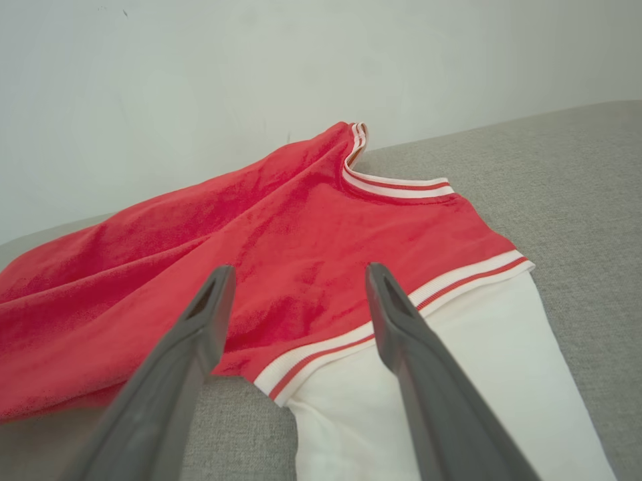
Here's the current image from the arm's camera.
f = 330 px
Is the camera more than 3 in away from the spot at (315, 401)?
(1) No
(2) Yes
(2) Yes
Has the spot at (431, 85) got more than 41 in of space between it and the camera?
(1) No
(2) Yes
(1) No
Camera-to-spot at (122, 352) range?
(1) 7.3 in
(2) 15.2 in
(1) 7.3 in
